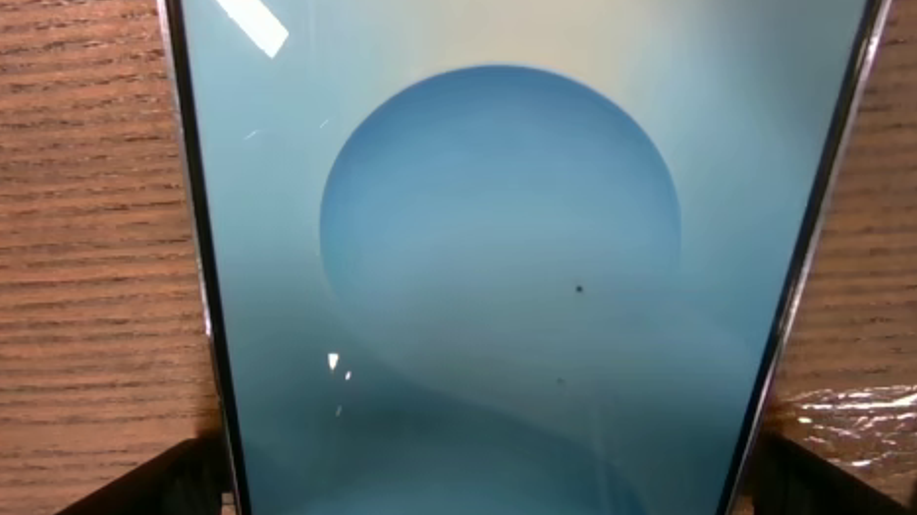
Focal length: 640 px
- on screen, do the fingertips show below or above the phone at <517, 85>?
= Below
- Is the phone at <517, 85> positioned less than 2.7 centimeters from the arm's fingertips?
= No
